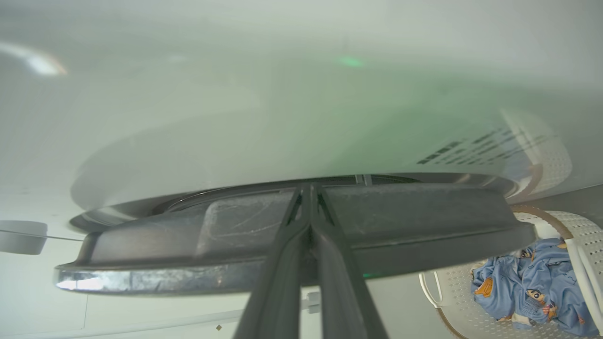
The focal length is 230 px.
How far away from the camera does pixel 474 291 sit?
449mm

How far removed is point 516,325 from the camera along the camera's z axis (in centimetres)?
38.2

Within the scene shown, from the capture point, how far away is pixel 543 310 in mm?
332

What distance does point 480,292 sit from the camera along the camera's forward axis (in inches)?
16.97

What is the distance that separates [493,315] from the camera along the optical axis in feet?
1.362

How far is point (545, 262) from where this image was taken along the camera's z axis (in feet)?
1.114

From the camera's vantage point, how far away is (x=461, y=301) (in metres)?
0.468

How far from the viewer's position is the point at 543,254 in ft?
1.139
